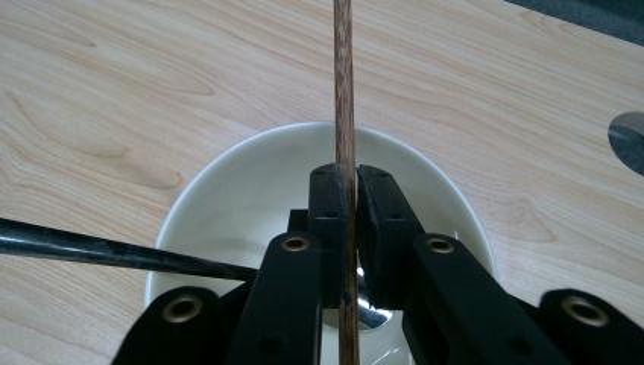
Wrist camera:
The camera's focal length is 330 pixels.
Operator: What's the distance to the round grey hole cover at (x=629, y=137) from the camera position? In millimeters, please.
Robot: The depth is 228 millimeters.
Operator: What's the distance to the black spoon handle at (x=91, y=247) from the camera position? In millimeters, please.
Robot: The depth is 102 millimeters.
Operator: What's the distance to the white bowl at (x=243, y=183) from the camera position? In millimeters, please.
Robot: The depth is 145 millimeters.
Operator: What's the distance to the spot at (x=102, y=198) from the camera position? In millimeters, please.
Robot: The depth is 194 millimeters.
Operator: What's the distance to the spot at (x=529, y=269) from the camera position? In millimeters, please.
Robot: The depth is 184 millimeters.
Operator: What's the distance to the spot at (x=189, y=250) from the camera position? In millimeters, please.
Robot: The depth is 127 millimeters.
